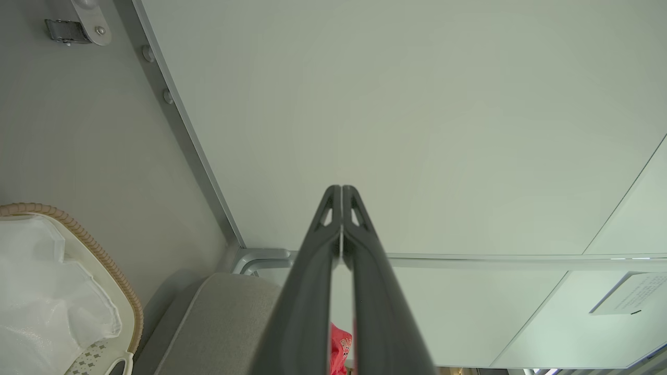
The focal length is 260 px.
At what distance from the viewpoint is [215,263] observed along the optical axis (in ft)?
2.800

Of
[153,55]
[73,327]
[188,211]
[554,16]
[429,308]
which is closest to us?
[73,327]

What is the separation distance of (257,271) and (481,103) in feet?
2.931

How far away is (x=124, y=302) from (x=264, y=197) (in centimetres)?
43.5

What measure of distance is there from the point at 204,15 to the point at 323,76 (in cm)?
27.6

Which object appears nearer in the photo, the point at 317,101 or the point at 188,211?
the point at 317,101

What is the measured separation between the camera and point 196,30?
526 millimetres

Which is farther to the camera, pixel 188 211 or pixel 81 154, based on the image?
pixel 188 211

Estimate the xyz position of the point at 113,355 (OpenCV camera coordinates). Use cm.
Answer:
(-36.6, 26.0, 39.1)

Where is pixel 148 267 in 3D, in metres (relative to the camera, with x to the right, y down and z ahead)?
(-0.457, 0.171, 0.604)

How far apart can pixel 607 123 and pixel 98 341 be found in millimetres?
1107

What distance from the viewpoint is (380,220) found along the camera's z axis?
2.587 ft

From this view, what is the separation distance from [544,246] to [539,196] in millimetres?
218

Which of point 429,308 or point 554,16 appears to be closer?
point 554,16

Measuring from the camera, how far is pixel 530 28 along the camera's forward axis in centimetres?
46.6

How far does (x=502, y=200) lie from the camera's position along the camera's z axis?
696 millimetres

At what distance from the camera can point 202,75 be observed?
57.8 cm

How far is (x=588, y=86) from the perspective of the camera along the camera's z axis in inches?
19.92

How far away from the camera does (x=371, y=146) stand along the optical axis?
25.94 inches

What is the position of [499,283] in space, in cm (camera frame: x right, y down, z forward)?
(57.4, 29.9, 86.5)

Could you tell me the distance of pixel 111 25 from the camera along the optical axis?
502mm

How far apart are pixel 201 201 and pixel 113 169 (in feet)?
0.944

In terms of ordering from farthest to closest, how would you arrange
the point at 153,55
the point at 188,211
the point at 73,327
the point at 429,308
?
the point at 429,308 > the point at 188,211 > the point at 153,55 > the point at 73,327
